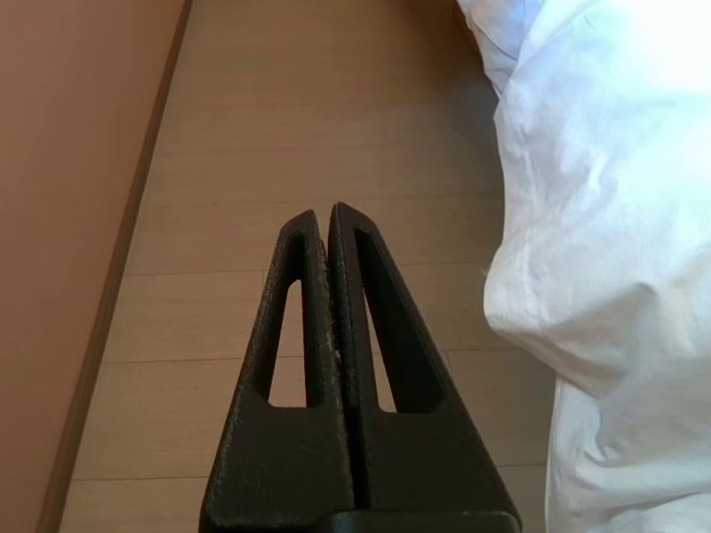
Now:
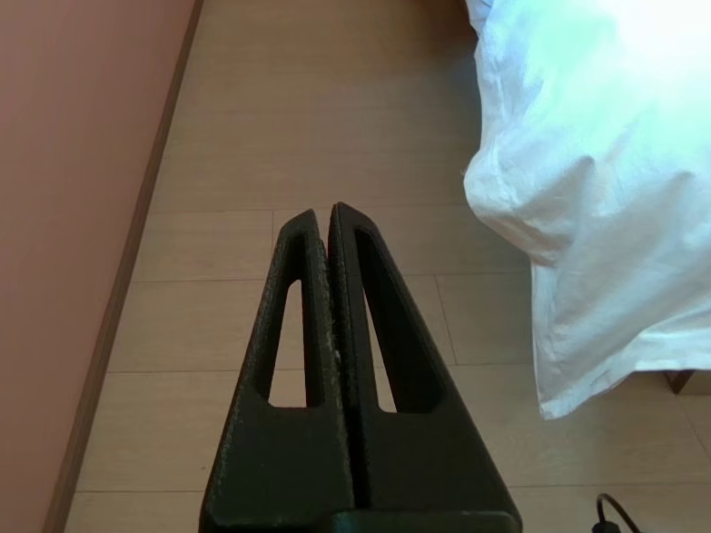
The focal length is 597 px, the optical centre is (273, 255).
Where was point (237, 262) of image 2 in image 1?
[218, 331]
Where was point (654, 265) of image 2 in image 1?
out of view
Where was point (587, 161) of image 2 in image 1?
[648, 289]
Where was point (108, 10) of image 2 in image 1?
[71, 48]
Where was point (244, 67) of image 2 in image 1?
[230, 95]
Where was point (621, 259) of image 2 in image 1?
[696, 414]
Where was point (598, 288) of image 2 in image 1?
[662, 442]
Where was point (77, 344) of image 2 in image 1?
[27, 448]
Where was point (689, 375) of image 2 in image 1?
out of view
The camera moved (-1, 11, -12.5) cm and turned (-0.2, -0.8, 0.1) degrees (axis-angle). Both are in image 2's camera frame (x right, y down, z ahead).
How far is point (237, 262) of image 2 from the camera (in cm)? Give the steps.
Match in image 1: (218, 331)
Lens distortion: small
Without the rotation = (218, 331) rotated by (0.2, 0.8, -0.1) degrees = (227, 329)
Disparity in y = 329 - 262 = 67 px
Pixels from centre = 329 - 255 = 74 px
Depth = (focal length · move down - pixels from centre · move ahead) / disparity = (597 · 11 - 74 · (-12.5)) / 67 = (6567 - (-925)) / 67 = 7492 / 67 = 111.8 cm
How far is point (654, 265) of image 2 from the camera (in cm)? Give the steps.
Match in image 1: out of view, so can't triangulate
Depth by eye ≈ 52.9 cm
